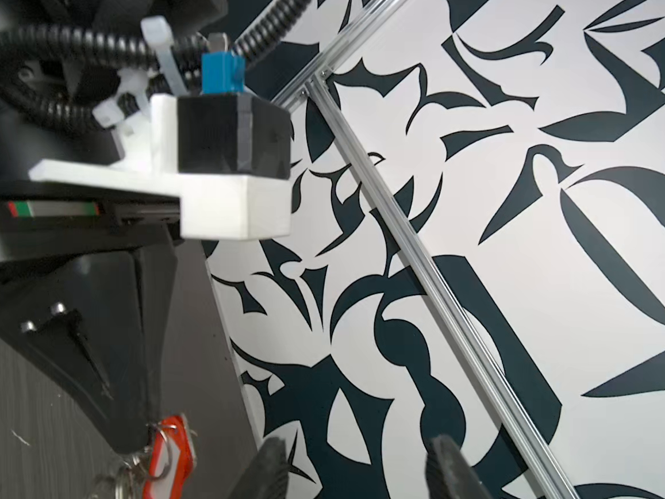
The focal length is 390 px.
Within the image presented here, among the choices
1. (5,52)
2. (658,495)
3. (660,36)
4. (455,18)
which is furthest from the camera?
(455,18)

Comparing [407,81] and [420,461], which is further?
[407,81]

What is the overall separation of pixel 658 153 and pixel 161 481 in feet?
2.047

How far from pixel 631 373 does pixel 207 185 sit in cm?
54.8

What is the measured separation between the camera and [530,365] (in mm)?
518

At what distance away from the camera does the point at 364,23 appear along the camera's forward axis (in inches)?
30.23

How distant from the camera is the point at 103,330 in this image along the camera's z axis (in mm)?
161

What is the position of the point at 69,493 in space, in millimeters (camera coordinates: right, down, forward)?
(-285, 249, 456)

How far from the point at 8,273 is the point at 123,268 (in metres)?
0.035

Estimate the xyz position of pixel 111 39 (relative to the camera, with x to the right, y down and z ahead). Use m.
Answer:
(-0.078, -0.070, 0.142)

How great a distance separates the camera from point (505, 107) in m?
0.599

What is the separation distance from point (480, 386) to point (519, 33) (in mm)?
535

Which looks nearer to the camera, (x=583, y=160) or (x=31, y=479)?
(x=31, y=479)

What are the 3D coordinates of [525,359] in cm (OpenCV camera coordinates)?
(26.9, 14.4, 52.4)

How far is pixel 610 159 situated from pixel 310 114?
0.571 meters

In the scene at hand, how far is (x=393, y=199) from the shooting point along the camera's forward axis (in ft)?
2.146

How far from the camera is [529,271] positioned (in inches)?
21.20

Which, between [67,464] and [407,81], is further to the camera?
[407,81]

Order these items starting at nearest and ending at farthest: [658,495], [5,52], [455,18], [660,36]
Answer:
1. [5,52]
2. [658,495]
3. [660,36]
4. [455,18]

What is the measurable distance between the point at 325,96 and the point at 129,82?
66.9 cm

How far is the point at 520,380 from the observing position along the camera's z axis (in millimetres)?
522

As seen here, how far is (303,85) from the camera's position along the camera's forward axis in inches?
32.74

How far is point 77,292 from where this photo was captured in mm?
157
